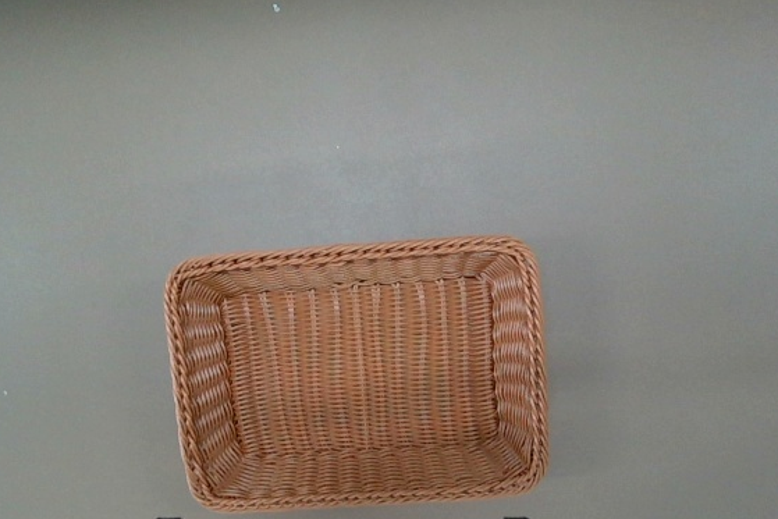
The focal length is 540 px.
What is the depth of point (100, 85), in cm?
53.3
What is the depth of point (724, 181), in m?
0.53
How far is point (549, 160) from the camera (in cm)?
53.3
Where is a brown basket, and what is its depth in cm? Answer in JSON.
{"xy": [372, 372], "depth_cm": 55.3}
